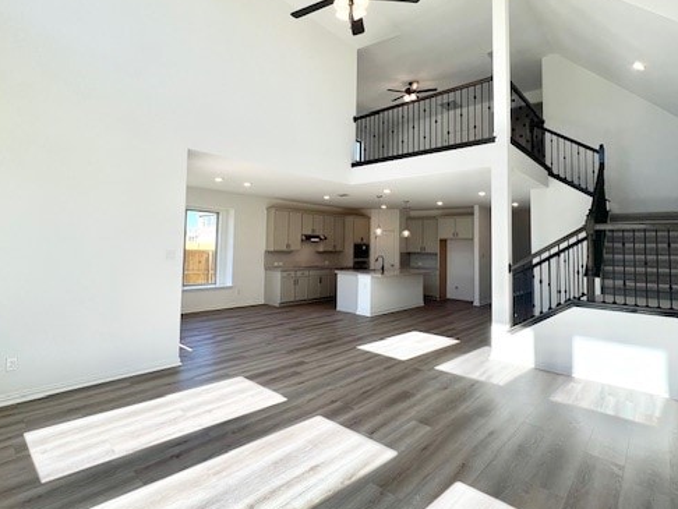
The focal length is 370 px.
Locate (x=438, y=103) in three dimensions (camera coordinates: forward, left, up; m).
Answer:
(9.65, -2.52, 3.92)

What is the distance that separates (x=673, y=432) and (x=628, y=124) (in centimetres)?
610

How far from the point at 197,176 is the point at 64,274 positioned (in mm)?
3157

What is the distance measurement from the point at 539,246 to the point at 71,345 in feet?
24.0

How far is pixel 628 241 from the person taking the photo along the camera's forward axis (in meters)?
6.52

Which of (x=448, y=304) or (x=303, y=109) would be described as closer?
(x=303, y=109)

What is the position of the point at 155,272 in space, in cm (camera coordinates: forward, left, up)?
(404, 209, -20)

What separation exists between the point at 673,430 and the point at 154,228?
16.6 feet

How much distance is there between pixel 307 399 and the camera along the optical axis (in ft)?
11.7

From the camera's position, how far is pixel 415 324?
7194 mm

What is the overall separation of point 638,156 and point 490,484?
7.28 meters

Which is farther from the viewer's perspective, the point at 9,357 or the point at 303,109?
the point at 303,109

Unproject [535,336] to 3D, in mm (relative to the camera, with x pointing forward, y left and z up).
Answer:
(4840, -2312, -959)

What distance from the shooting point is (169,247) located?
4.14 m

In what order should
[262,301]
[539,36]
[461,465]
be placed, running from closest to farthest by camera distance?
[461,465]
[539,36]
[262,301]

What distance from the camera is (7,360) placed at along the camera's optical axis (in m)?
3.07

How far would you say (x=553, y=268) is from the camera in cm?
727

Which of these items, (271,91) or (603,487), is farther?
(271,91)

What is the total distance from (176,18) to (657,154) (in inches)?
323

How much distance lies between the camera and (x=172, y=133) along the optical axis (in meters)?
4.06

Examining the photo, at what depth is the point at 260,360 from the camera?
4646mm

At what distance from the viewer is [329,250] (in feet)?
33.8

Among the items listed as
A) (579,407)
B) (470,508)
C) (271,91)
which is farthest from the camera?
(271,91)
